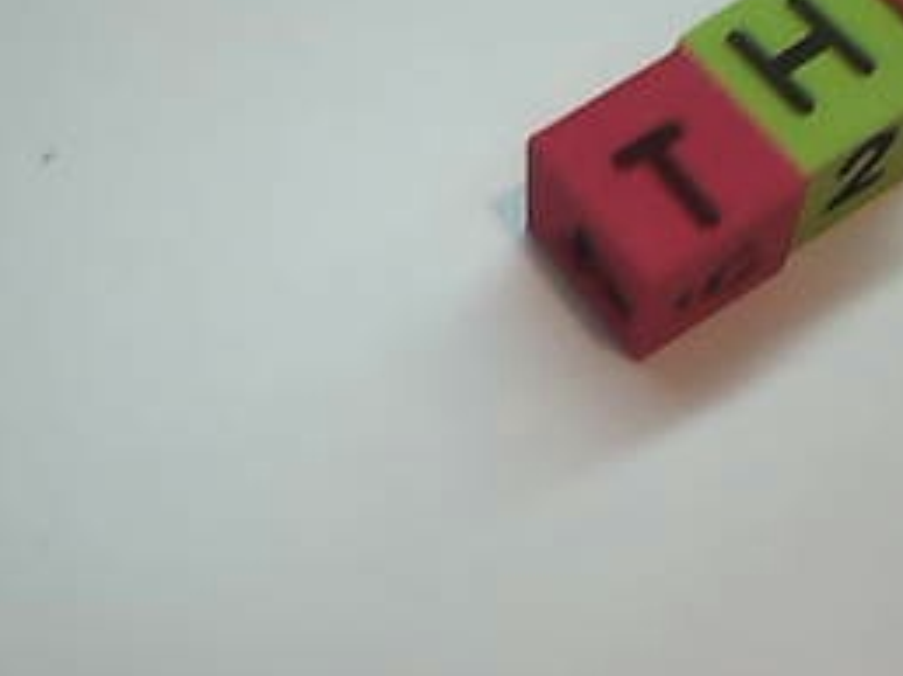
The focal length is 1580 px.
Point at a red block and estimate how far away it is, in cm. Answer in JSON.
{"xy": [659, 201], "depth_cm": 39.0}
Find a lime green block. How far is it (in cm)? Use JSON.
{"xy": [817, 57], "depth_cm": 40.7}
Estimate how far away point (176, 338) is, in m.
0.435
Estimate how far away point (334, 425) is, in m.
0.420
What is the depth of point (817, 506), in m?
0.401
